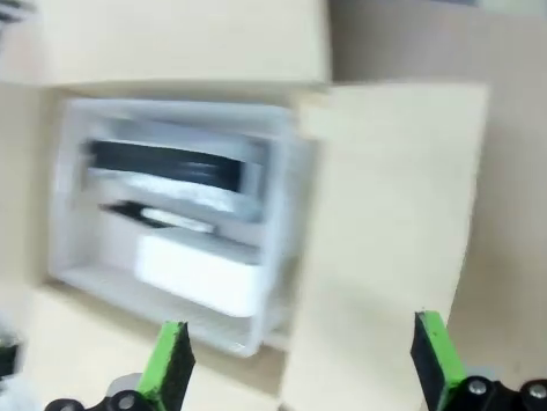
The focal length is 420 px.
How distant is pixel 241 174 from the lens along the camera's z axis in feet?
1.162

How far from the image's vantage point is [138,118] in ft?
1.515

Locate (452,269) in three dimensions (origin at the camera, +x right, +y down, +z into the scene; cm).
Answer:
(9.0, 3.2, 19.6)

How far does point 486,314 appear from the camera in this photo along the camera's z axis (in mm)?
331

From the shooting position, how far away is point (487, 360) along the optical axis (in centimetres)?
32.8

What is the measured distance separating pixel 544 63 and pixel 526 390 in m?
0.332

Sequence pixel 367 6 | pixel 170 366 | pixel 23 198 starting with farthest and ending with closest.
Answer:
pixel 23 198 → pixel 367 6 → pixel 170 366

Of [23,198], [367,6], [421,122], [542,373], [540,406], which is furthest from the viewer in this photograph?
[23,198]

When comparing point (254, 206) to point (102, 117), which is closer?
point (254, 206)

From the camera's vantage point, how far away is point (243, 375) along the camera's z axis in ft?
1.130

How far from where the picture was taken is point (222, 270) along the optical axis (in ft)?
1.179

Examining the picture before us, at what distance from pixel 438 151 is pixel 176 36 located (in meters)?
0.238

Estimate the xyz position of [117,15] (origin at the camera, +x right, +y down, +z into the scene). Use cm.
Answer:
(-14.4, -17.5, 34.1)

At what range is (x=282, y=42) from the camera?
0.292 meters

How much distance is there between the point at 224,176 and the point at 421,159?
0.186 metres

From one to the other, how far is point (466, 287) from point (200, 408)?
25.8 centimetres

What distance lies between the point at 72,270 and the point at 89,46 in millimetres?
283

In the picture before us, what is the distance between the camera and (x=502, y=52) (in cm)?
32.2

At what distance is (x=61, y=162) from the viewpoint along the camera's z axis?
472 mm

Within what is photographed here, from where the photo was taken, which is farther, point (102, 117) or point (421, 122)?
point (102, 117)

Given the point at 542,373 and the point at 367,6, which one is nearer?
the point at 542,373

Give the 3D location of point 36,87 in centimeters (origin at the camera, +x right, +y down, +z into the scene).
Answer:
(-27.8, -13.8, 42.4)

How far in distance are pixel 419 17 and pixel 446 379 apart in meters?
0.352
